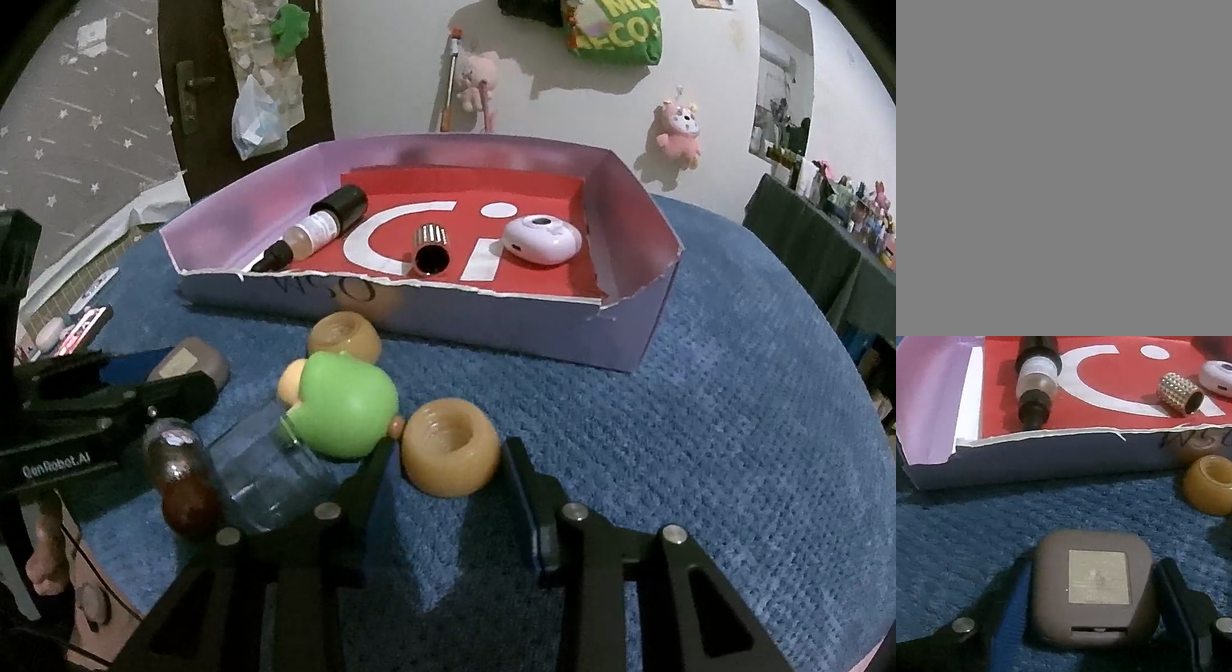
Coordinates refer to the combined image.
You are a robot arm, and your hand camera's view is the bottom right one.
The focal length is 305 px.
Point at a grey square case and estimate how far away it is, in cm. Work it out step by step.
Location: (1092, 586)
Endpoints: (1033, 589), (1153, 589)
Apparent size = 1153 - 1033 = 120 px
Real size ~ 4.4 cm
Distance from the camera = focal length * real size / apparent size = 305 * 4.4 / 120 = 11.2 cm
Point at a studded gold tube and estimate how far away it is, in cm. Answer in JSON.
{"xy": [1181, 395], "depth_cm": 21.3}
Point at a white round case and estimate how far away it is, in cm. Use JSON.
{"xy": [1224, 378], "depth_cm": 24.4}
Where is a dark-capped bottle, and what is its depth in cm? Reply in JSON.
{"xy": [1038, 376], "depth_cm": 19.1}
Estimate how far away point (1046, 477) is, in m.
0.157
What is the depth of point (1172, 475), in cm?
17.9
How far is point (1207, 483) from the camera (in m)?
0.158
